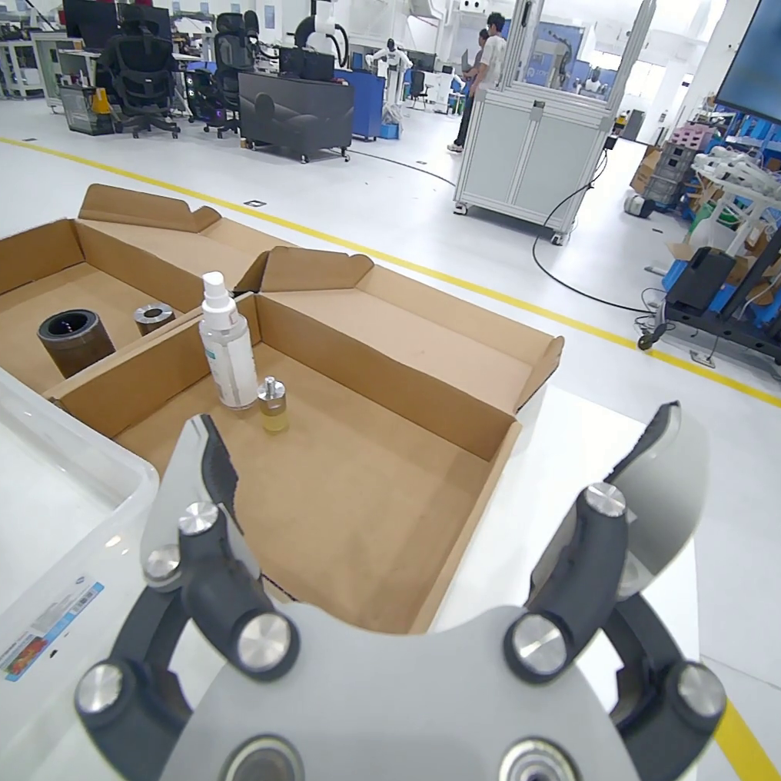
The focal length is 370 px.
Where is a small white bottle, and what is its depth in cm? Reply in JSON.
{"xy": [224, 330], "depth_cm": 32.1}
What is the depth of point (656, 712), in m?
0.059
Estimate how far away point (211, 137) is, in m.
3.632
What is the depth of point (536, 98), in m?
2.170
